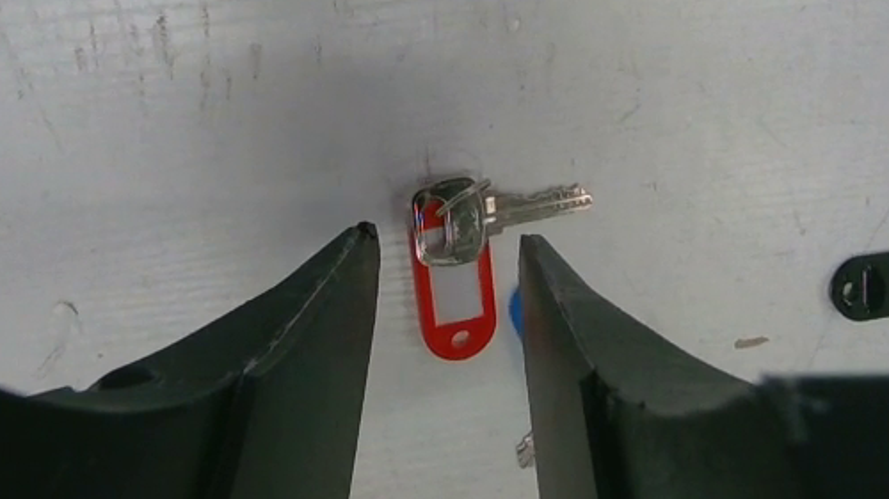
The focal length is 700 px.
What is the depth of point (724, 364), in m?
0.23
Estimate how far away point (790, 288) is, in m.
0.23
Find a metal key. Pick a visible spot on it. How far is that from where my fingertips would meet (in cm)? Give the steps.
Where the fingertips would meet: at (443, 246), depth: about 14.9 cm
Metal key: at (477, 212), depth: about 19.1 cm
Forward = object depth - fingertip depth = 19.1 - 14.9 = 4.2 cm
Right of the fingertips: about 0.8 cm
Down from the fingertips: about -0.5 cm
Total distance = sqrt(forward^2 + right^2 + down^2) = sqrt(4.2^2 + 0.8^2 + (-0.5)^2) = 4.3 cm
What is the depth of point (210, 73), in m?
0.17
